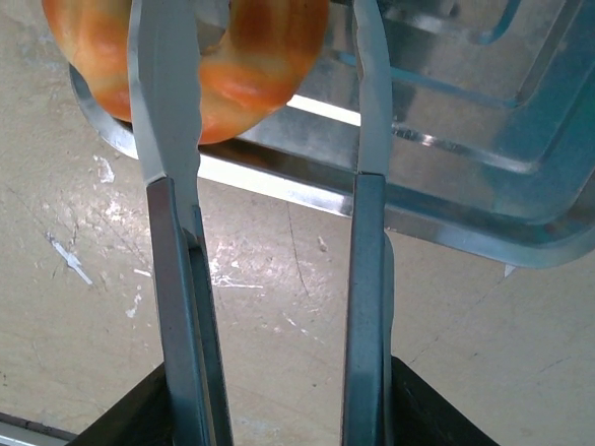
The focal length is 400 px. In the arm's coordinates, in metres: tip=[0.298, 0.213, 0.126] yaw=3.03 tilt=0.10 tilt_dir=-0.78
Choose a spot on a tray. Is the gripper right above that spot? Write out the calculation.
Tray: at (494, 165)
Going straight down, the gripper lands at: (299, 210)
Error right in the image ~ 0.091 m
Error up in the image ~ 0.025 m
Image right, in the arm's axes = (cos(yaw), sin(yaw)) = (cos(3.03), sin(3.03)) = (-0.994, 0.111)
Image up, in the arm's axes = (-sin(yaw), cos(yaw)) = (-0.111, -0.994)
Move = error right * image right + error up * image up = 0.091 * (-0.994, 0.111) + 0.025 * (-0.111, -0.994) = (-0.093, -0.015) m
Goal = tip + move = (0.298, 0.213) + (-0.093, -0.015) = (0.205, 0.198) m
Distance to move = sqrt((-0.093)**2 + (-0.015)**2) = 0.094 m
Lined up (within 0.02 m)? 0.094 >= 0.02, so no
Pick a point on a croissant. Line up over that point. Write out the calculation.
Croissant: at (251, 73)
Going straight down, the gripper lands at: (299, 210)
Error right in the image ~ -0.018 m
Error up in the image ~ 0.065 m
Image right, in the arm's axes = (cos(yaw), sin(yaw)) = (cos(3.03), sin(3.03)) = (-0.994, 0.111)
Image up, in the arm's axes = (-sin(yaw), cos(yaw)) = (-0.111, -0.994)
Move = error right * image right + error up * image up = -0.018 * (-0.994, 0.111) + 0.065 * (-0.111, -0.994) = (0.011, -0.067) m
Goal = tip + move = (0.298, 0.213) + (0.011, -0.067) = (0.309, 0.146) m
Distance to move = sqrt(0.011**2 + (-0.067)**2) = 0.068 m
Lined up to begin with (within 0.02 m)? 0.068 >= 0.02, so no
